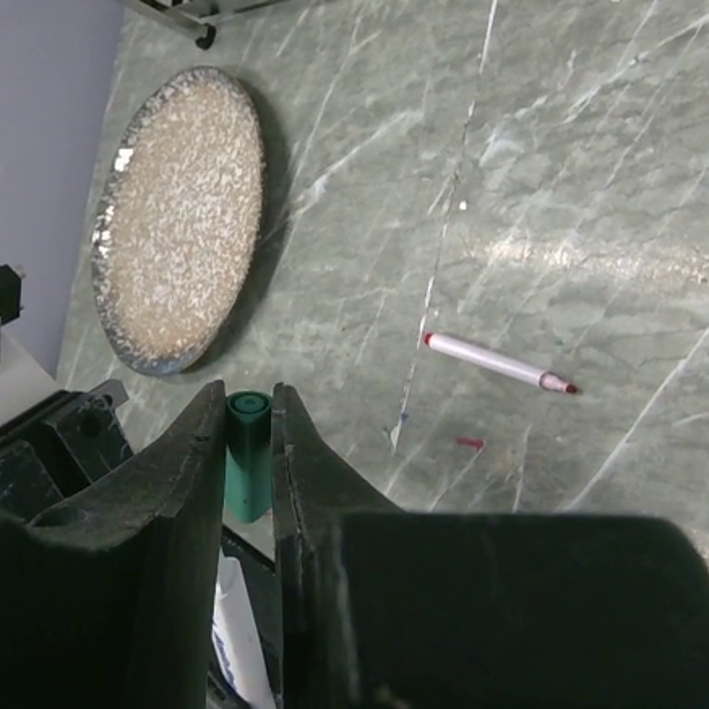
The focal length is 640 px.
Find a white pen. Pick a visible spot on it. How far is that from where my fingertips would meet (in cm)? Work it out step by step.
Where the fingertips would meet: at (249, 400), depth ≈ 14.9 cm
White pen: at (445, 344), depth ≈ 34.8 cm
Ahead = object depth - fingertip depth = 34.8 - 14.9 = 19.9 cm
Right of the fingertips ≈ 10.0 cm
Down from the fingertips ≈ -0.6 cm
Total distance = sqrt(ahead^2 + right^2 + down^2) = sqrt(19.9^2 + 10.0^2 + (-0.6)^2) = 22.3 cm
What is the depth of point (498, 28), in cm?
35.3
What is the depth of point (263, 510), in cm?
15.3
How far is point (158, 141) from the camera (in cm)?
61.3
